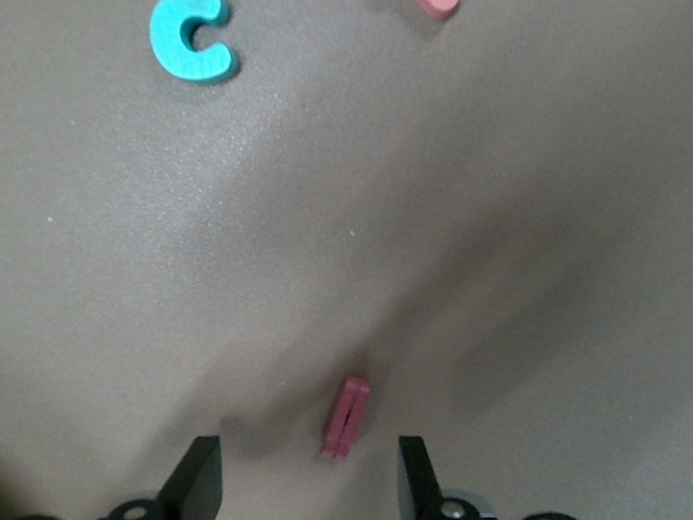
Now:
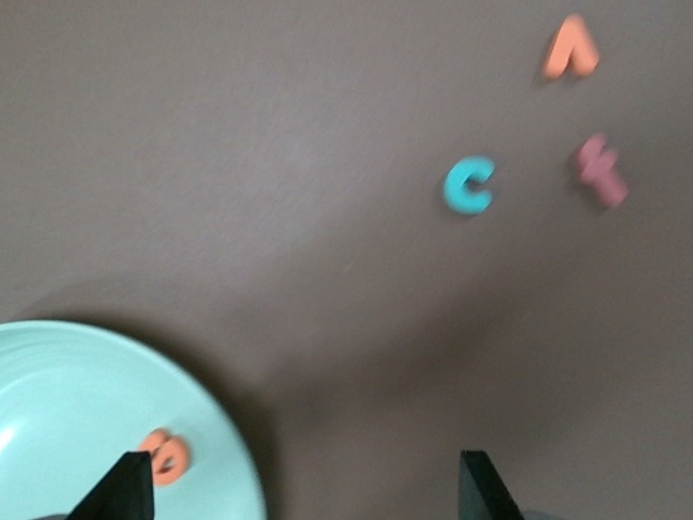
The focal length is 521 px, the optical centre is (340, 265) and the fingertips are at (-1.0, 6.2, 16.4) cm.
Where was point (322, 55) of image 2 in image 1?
out of view
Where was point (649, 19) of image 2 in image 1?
out of view
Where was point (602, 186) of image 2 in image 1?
out of view
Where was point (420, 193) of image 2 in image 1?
[117, 63]
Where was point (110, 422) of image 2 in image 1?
out of view
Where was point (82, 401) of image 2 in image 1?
out of view
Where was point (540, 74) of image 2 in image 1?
out of view
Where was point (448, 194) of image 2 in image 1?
[161, 53]
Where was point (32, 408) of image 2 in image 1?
out of view
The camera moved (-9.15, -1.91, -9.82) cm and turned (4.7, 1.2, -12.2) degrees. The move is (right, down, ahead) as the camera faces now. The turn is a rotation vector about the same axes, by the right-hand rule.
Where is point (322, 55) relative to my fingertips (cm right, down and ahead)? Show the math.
Match in image 1: out of view, so can't triangulate
Estimated depth ≈ 24.6 cm
Right of the camera = (x - centre x) * depth / focal length = (322 - 340) * 24.6 / 521 = -0.8 cm
Down from the camera = (y - centre y) * depth / focal length = (55 - 265) * 24.6 / 521 = -9.9 cm
Offset = (right, down, depth) - fingertips = (-0.8, -9.9, 24.6) - (-1.0, 6.2, 16.4) = (0.2, -16.1, 8.2) cm
If I closed now, would that point be between the fingertips? no
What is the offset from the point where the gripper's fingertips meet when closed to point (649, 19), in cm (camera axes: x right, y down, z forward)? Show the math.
Match in image 1: out of view, so can't triangulate
Estimated depth ≈ 24.4 cm
Right of the camera ≈ 14.6 cm
Down from the camera ≈ -11.7 cm
Offset = (right, down, depth) - fingertips = (14.6, -11.7, 24.4) - (-1.0, 6.2, 16.4) = (15.6, -17.9, 8.0) cm
If I closed now, would that point be between the fingertips? no
